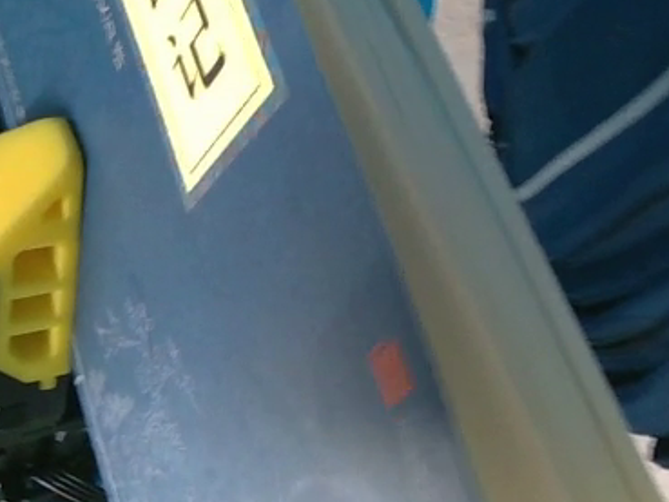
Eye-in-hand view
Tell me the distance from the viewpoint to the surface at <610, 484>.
82 millimetres
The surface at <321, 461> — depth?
98 millimetres
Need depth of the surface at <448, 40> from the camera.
704 millimetres
